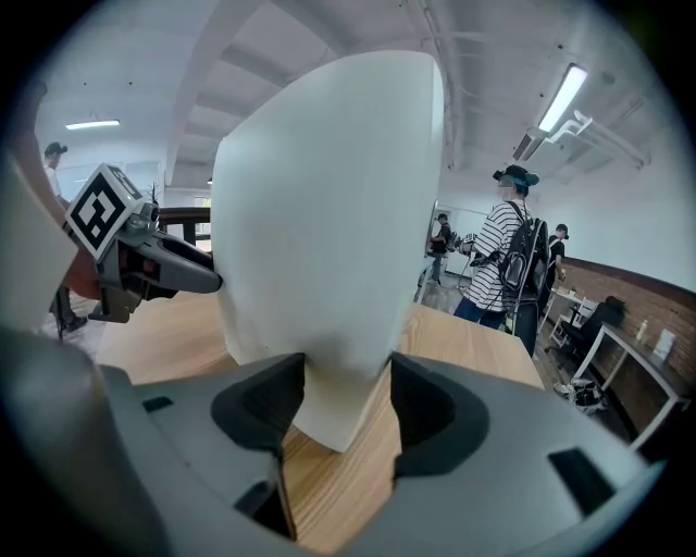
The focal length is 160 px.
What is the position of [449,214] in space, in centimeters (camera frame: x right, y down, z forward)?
(347.4, -206.8, 482.1)

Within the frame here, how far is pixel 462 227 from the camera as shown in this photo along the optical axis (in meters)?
4.647

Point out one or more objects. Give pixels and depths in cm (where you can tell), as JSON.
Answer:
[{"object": "slab", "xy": [325, 217]}, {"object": "table", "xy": [479, 346], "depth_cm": 34.3}]

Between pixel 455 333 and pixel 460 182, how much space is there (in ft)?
19.891

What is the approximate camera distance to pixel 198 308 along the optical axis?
332 millimetres

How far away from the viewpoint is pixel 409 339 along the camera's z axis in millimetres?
360

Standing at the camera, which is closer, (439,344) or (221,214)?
(221,214)

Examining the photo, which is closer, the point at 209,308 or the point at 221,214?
the point at 221,214

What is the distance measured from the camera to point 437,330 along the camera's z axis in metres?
0.411

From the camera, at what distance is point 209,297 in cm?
39.1

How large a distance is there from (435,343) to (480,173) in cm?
624.3

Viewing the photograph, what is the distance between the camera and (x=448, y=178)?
446.6cm

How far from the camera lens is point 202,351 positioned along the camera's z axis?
0.719 feet

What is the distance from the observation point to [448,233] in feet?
10.687

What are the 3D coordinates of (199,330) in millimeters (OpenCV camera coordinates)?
(-311, 115, 266)

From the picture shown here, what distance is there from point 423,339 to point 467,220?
5.894 metres

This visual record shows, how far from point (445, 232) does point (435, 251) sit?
49.7 centimetres
